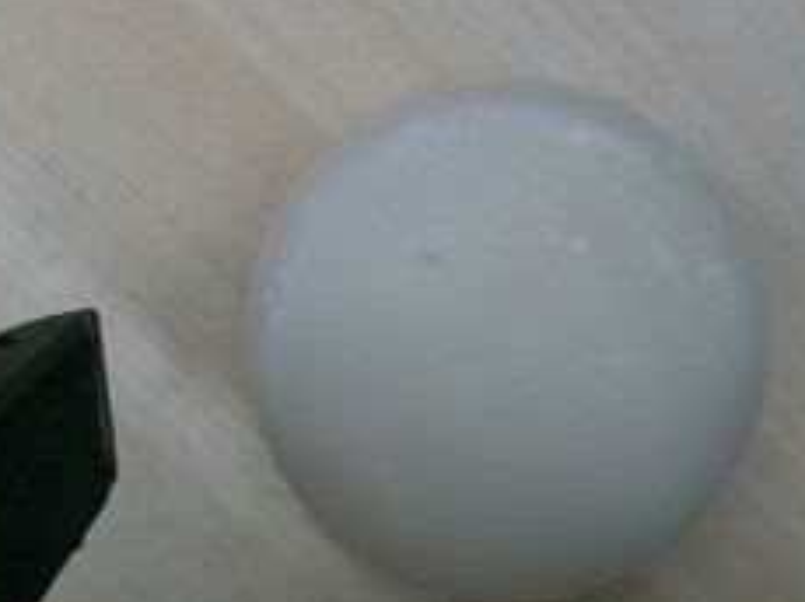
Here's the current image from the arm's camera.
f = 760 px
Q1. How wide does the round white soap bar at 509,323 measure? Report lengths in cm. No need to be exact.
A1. Looks like 6 cm.

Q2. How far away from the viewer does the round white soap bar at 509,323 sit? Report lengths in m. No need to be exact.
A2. Depth: 0.09 m.

